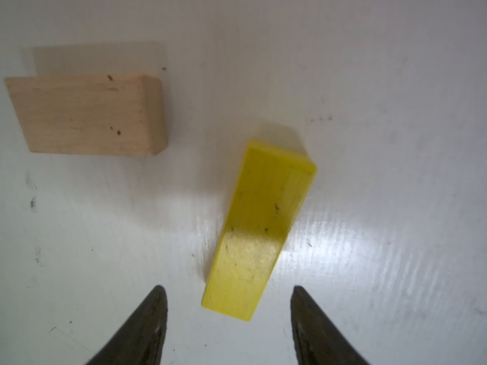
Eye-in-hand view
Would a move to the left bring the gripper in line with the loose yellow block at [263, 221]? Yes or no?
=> No
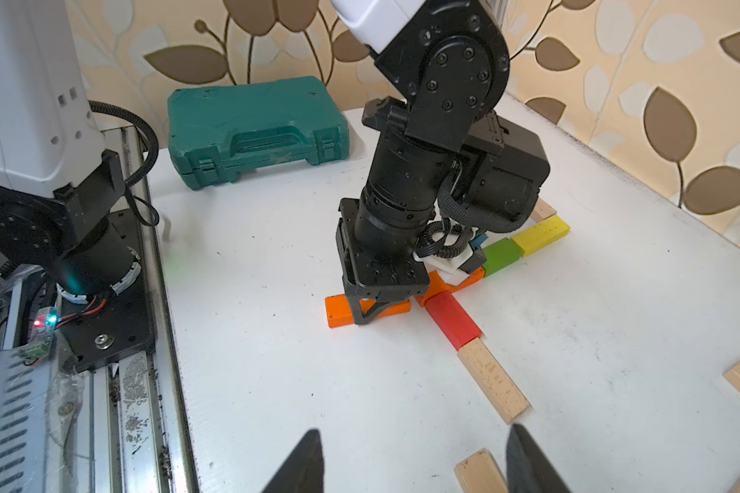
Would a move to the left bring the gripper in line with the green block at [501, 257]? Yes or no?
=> No
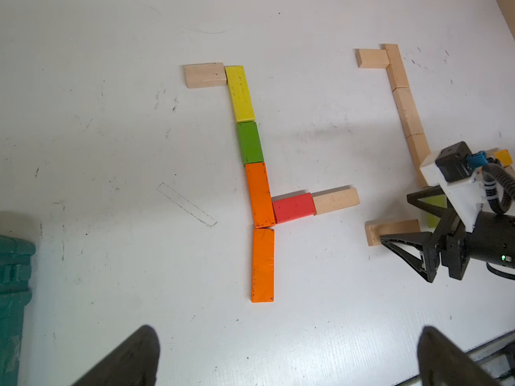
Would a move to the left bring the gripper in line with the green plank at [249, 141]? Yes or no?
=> Yes
